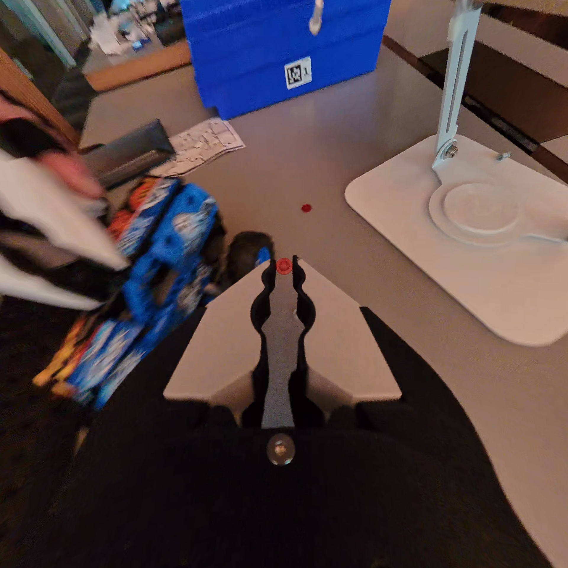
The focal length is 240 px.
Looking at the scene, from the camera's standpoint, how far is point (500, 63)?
0.35 m

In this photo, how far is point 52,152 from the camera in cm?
13.5

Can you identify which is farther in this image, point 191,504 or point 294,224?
point 294,224

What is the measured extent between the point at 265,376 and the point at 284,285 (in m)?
0.09

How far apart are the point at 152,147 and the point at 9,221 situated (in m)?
0.27

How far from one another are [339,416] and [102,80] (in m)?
0.78

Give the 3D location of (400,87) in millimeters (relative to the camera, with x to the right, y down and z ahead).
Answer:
(175, -295, 358)

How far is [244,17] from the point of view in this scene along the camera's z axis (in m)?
0.43

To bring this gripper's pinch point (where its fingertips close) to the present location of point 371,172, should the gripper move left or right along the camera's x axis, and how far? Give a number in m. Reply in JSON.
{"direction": "right", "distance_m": 0.103}

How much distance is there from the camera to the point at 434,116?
31.5cm

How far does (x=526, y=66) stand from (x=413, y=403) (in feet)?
1.74

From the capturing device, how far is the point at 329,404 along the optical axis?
0.07 meters

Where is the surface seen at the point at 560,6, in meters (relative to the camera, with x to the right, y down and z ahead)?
(0.121, -0.121, 0.104)

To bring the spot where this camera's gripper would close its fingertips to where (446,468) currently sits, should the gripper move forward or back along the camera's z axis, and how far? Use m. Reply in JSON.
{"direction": "back", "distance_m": 0.102}

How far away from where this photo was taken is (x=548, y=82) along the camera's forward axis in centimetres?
31.0

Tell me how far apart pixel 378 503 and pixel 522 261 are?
0.26m

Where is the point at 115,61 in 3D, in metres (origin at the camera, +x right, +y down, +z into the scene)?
(-0.357, -0.471, 0.506)

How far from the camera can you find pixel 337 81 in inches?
15.33

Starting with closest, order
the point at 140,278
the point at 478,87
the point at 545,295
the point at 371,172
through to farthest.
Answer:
the point at 140,278 < the point at 545,295 < the point at 371,172 < the point at 478,87

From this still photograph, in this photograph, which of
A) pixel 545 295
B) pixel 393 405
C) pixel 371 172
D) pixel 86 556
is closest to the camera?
pixel 86 556

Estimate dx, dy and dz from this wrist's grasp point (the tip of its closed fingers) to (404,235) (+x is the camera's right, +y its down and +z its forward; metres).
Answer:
(0.119, -0.033, 0.083)

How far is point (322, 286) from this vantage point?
0.11 meters

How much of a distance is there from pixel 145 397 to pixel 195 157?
378 millimetres

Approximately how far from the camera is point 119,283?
13.7cm

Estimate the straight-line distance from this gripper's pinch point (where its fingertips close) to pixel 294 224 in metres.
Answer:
0.13

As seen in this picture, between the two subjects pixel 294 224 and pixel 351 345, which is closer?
pixel 351 345

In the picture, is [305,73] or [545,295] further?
[305,73]
